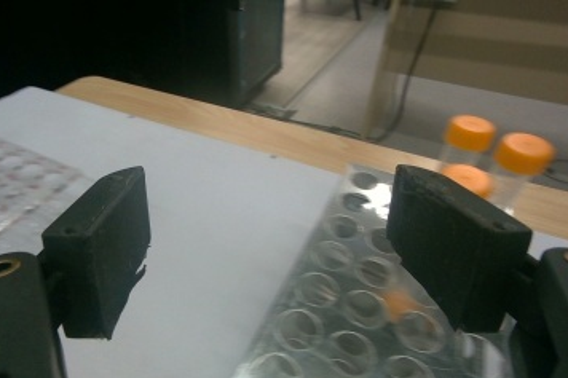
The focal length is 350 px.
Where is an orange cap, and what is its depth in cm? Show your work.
Pixel: (524, 153)
Edges: (516, 173), (532, 134)
Size in the image = sqrt((532 - 516)**2 + (173 - 134)**2) = 42 px
True size ~ 2.1 cm
Depth = focal length * true size / size in the image = 350 * 2.1 / 42 = 17.5 cm
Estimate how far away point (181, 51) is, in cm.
132.3
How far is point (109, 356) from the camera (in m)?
0.22
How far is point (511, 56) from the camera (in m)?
1.14
